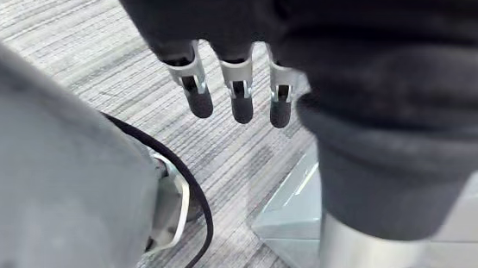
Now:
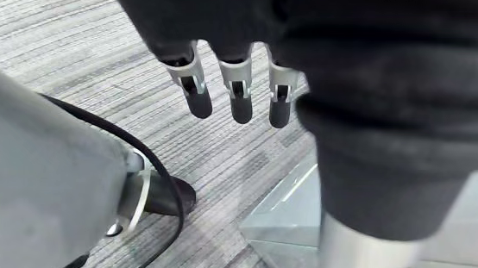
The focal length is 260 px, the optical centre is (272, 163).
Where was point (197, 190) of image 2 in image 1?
[204, 193]
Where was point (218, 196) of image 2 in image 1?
[226, 197]
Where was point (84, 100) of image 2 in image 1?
hidden
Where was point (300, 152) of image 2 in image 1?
[304, 142]
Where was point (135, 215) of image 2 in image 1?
moved
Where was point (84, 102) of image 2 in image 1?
hidden
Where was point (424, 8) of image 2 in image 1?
on the gripper
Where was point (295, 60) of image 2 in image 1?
on the gripper
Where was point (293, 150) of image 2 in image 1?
[298, 140]
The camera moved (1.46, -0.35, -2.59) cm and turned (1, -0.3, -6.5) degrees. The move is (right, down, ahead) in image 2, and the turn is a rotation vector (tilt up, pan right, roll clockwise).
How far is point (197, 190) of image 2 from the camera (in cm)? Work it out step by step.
Match in image 1: (204, 193)
Lens distortion: small
Corrected for the turn = (204, 193) rotated by (-1, 0.3, 6.5) degrees = (202, 190)
Disparity in x = 202 - 197 = 5 px, too small to triangulate
Depth: about 48.7 cm
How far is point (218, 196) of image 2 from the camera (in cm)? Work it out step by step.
Match in image 1: (226, 197)
Lens distortion: small
Corrected for the turn = (226, 197) rotated by (-1, 0.3, 6.5) degrees = (223, 196)
Disparity in x = 223 - 218 = 5 px, too small to triangulate
Depth: about 49.8 cm
